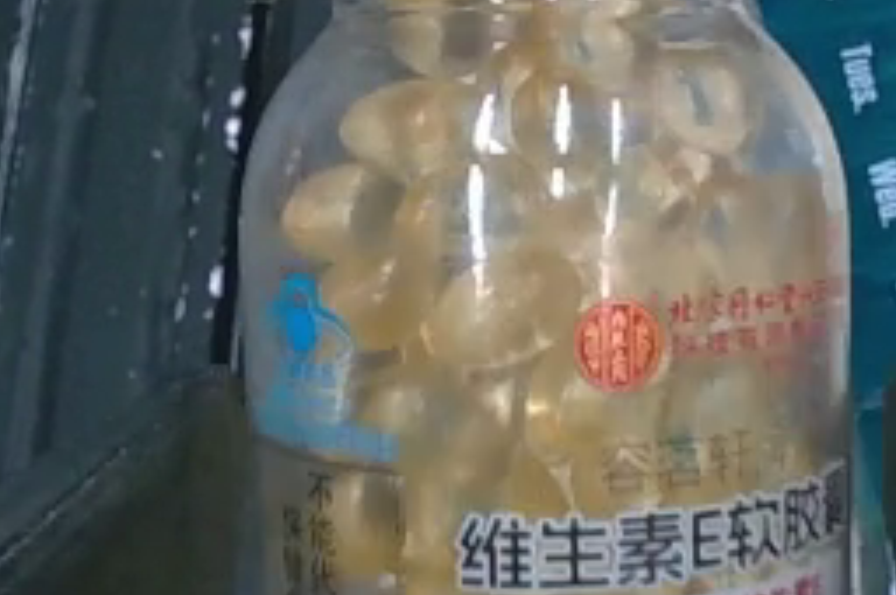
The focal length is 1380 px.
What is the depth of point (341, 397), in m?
0.094
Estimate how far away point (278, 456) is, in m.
0.097
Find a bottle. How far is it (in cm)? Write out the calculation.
Pixel: (551, 225)
Edge pixels: (249, 405), (844, 395)
Size in the image = √((844 - 249)² + (405 - 395)²) = 595 px
Actual size ≈ 4.4 cm
Distance = focal length · actual size / size in the image = 1380 · 4.4 / 595 = 10.2 cm
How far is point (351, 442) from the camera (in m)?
0.093
